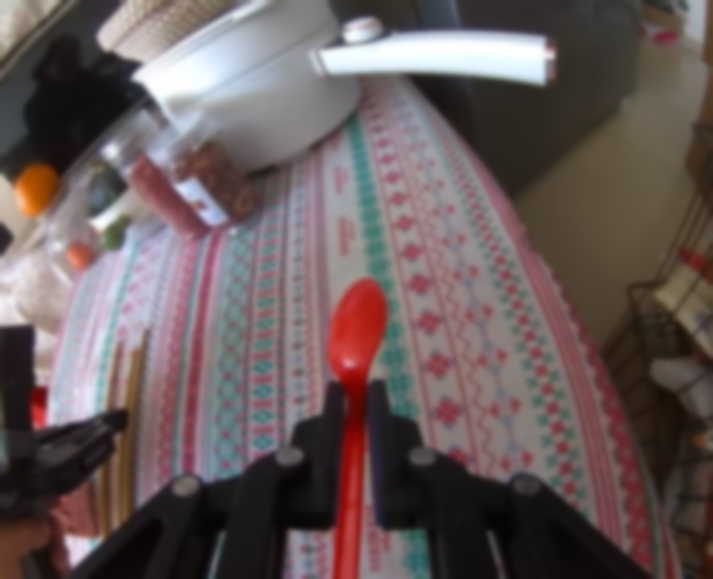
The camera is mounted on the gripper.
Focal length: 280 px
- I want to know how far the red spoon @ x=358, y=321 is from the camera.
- 4.7 inches
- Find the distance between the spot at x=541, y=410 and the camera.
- 5.9 inches
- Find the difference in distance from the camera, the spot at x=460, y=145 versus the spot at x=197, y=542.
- 9.3 inches
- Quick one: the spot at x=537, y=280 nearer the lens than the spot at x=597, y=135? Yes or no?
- Yes
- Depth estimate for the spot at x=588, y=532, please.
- 1.7 inches
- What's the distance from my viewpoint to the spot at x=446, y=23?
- 11.8 inches
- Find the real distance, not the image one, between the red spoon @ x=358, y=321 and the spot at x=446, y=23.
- 15.9 inches
